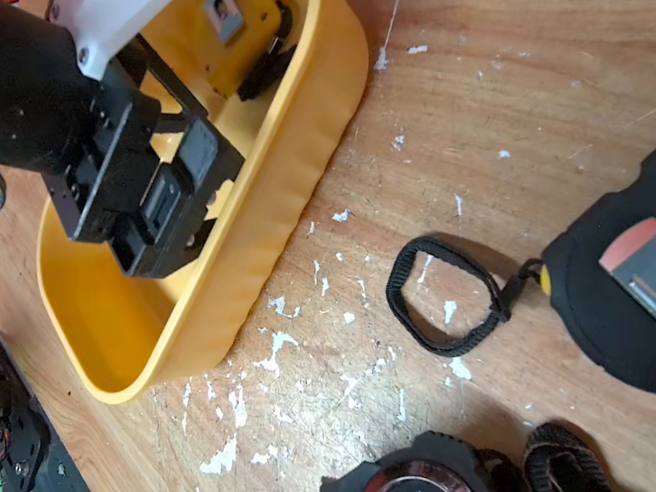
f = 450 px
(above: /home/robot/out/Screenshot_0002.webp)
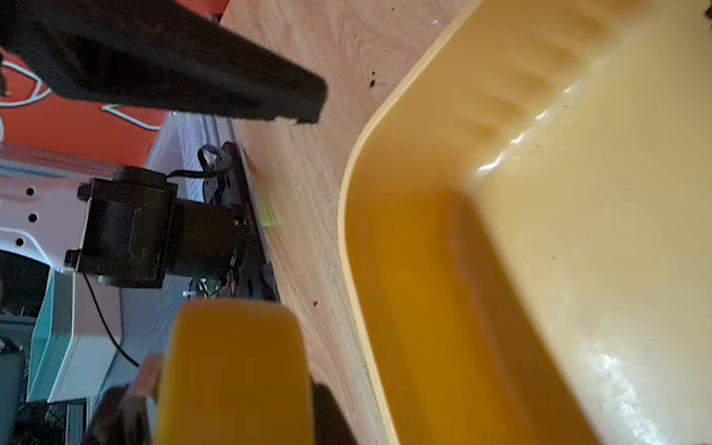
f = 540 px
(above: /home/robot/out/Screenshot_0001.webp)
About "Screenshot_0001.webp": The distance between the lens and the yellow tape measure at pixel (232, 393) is 7.8 centimeters.
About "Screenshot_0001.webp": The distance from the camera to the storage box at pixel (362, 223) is 27.0 centimeters.
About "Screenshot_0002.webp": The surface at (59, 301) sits 27.6 centimeters from the camera.
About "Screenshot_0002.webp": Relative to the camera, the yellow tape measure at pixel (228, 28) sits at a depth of 22.9 centimeters.
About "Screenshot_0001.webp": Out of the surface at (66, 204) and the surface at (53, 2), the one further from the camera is the surface at (66, 204).
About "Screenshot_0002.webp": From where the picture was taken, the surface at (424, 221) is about 21.3 centimeters away.
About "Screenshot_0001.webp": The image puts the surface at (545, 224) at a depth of 26.4 centimeters.
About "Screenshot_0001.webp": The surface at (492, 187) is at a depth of 28.5 centimeters.
